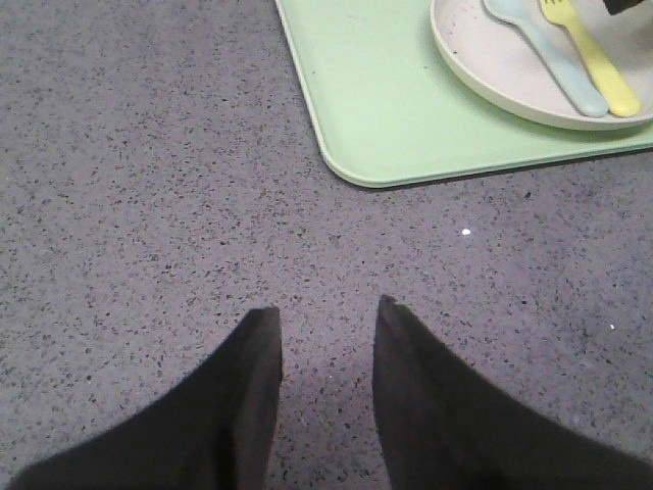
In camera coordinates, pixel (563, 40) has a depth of forty-one centimetres.
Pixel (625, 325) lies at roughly twenty-seven centimetres from the camera.
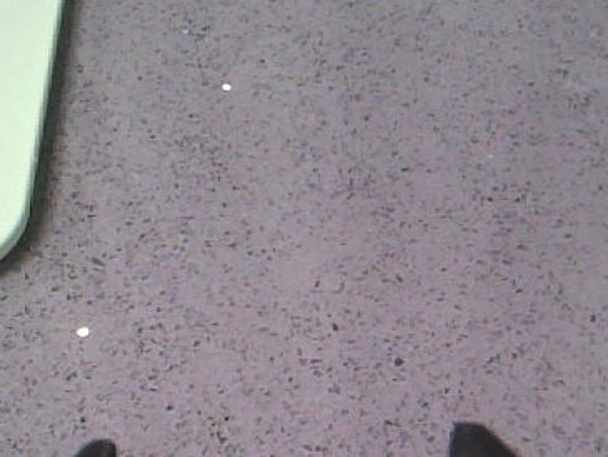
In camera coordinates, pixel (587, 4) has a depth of forty-two centimetres.
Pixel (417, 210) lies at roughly thirty-four centimetres from the camera.
